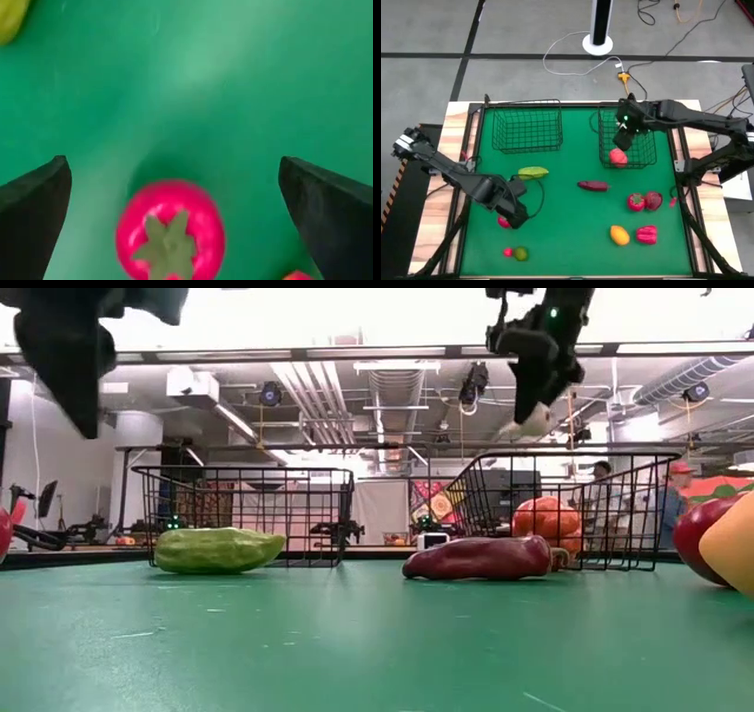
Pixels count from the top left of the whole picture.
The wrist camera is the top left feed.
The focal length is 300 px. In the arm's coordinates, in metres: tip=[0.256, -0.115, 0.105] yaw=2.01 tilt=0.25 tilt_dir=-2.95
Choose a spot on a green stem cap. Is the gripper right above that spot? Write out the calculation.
Green stem cap: at (170, 230)
Spot straight below the gripper: (155, 127)
Gap right in the picture: about 0.003 m
Gap up in the picture: about -0.047 m
Picture right, in the arm's axes = (cos(yaw), sin(yaw)) = (cos(2.01), sin(2.01)) = (-0.425, 0.905)
Picture up, in the arm's axes = (-sin(yaw), cos(yaw)) = (-0.905, -0.425)
Move = gap right * picture right + gap up * picture up = 0.003 * (-0.425, 0.905) + (-0.047) * (-0.905, -0.425) = (0.041, 0.023) m
Goal = tip + move = (0.256, -0.115) + (0.041, 0.023) = (0.297, -0.092) m
Length of the move = sqrt(0.041^2 + 0.023^2) = 0.047 m
Lined up (within 0.02 m)? 0.047 >= 0.02, so no
